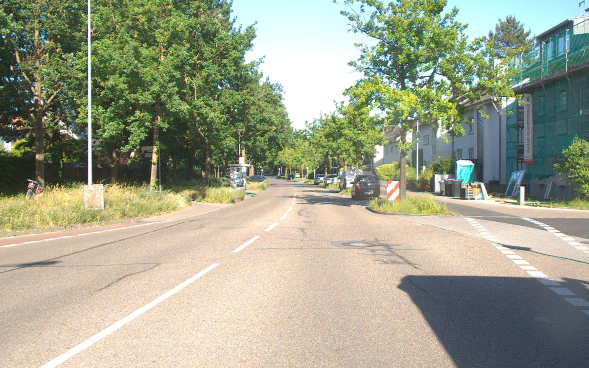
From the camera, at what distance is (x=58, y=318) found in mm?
6609

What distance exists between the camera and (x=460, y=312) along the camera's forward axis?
6.73 m

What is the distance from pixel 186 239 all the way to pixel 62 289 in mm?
5895

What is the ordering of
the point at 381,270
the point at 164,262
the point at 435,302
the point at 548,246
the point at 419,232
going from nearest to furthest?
the point at 435,302 → the point at 381,270 → the point at 164,262 → the point at 548,246 → the point at 419,232

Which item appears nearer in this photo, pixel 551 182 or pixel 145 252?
pixel 145 252

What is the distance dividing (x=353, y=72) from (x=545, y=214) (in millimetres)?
9525

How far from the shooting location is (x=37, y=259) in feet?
37.8

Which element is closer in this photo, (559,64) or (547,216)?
(547,216)

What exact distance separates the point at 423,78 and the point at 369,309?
19.5 meters

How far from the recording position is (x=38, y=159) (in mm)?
34077

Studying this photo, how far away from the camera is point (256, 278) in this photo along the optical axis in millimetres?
8901

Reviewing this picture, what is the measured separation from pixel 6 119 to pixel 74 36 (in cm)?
819

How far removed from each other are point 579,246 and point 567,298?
5.70 m

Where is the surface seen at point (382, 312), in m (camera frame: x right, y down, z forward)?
(1.01, 1.39, 6.79)

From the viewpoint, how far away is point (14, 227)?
17828 millimetres

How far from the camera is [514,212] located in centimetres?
2165

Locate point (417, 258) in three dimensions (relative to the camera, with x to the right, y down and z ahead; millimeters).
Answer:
(2307, 1327, 11130)

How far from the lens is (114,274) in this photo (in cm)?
960

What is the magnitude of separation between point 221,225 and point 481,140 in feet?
116

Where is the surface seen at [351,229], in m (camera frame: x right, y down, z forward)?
(1.61, 1.22, 16.80)

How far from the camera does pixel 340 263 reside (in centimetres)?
1048

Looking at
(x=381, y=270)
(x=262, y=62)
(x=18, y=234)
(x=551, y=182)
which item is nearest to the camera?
(x=381, y=270)

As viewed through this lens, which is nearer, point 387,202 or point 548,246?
point 548,246
